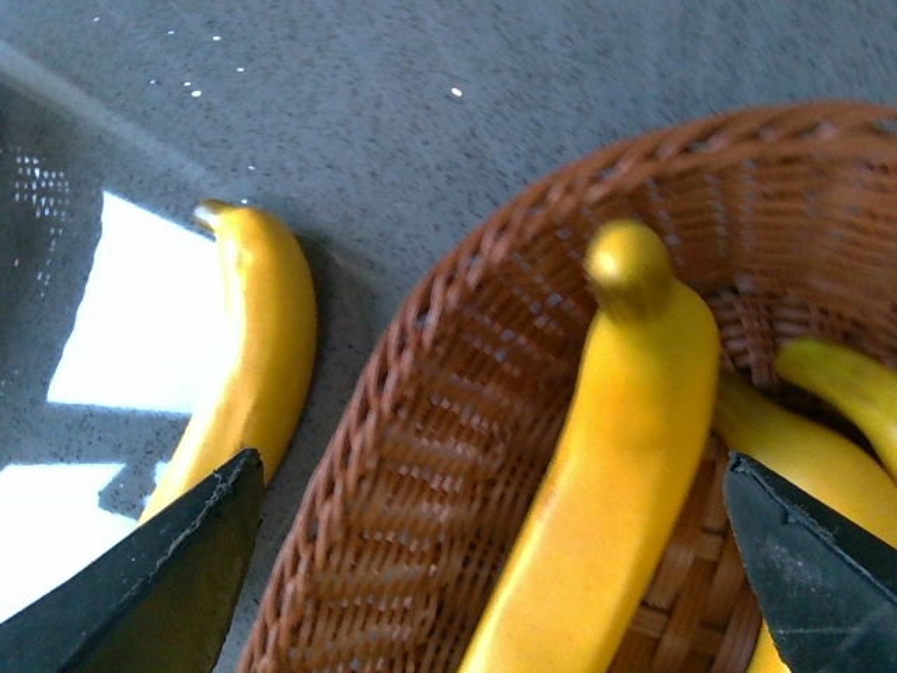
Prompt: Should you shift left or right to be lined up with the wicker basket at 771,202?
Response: My answer: right.

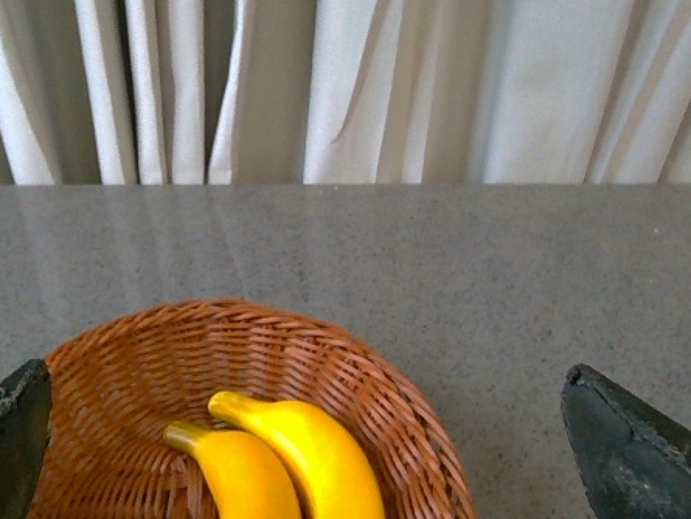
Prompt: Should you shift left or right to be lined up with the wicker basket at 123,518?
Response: My answer: left.

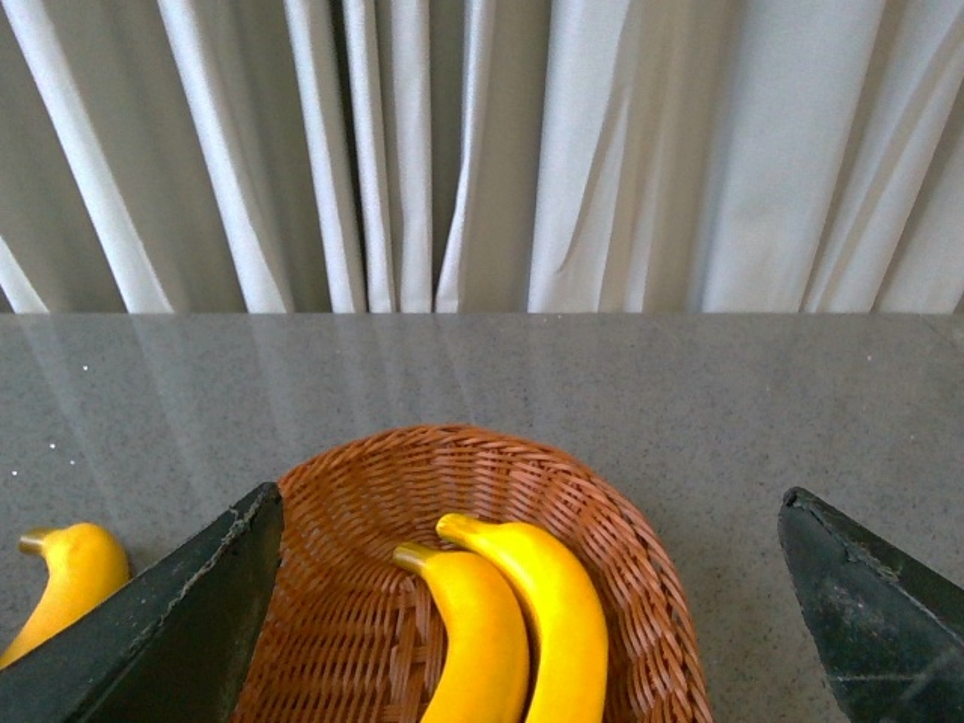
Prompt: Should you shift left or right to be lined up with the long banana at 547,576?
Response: My answer: right.

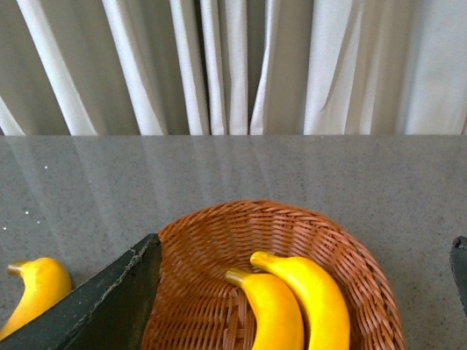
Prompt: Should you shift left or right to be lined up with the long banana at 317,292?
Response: My answer: right.

